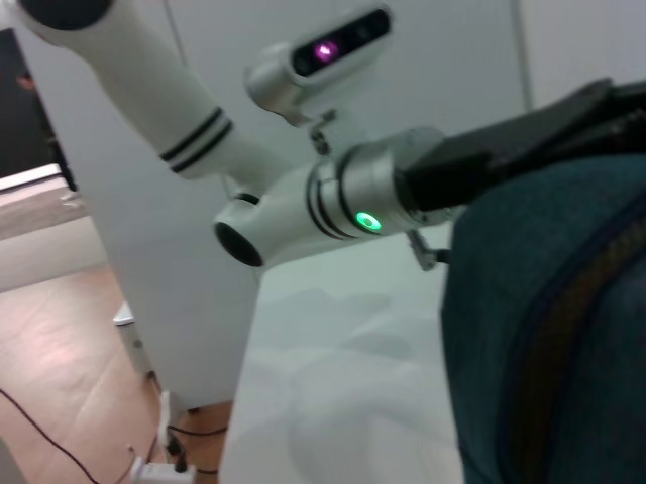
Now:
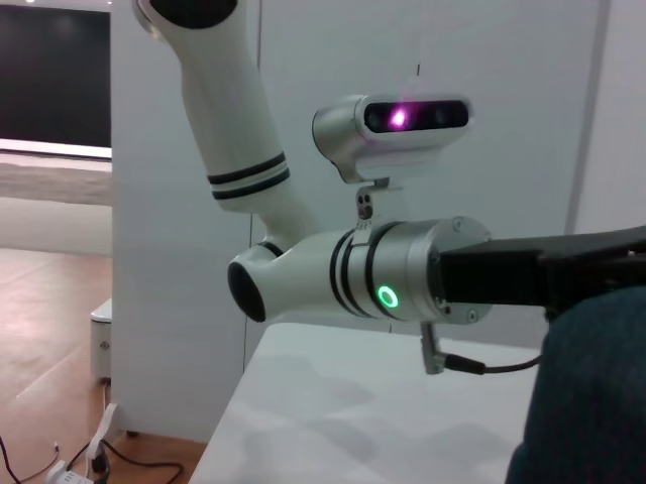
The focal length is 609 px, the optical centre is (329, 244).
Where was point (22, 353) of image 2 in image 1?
[66, 377]
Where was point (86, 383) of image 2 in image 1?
[135, 383]
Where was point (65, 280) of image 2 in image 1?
[78, 299]
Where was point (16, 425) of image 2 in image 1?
[87, 441]
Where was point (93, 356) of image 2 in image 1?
[131, 357]
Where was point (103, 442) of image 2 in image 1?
[170, 427]
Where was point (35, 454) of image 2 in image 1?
[114, 460]
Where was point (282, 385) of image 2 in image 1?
[293, 321]
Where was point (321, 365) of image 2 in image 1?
[323, 291]
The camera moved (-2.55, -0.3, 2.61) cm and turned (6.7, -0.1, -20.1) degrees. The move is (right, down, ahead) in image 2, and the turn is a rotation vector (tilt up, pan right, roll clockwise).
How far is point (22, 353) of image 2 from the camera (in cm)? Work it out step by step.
Same point in image 1: (66, 377)
Lens distortion: small
Without the rotation = (66, 377) rotated by (-6.7, 0.1, 20.1) degrees = (18, 350)
Disparity in x = 18 - 22 = -4 px, too small to triangulate
Depth by eye ≈ 223.7 cm
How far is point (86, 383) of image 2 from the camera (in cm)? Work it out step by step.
Same point in image 1: (135, 383)
Lens distortion: small
Without the rotation = (135, 383) rotated by (-6.7, 0.1, 20.1) degrees = (81, 380)
Disparity in x = 81 - 86 = -5 px, too small to triangulate
Depth by eye ≈ 207.4 cm
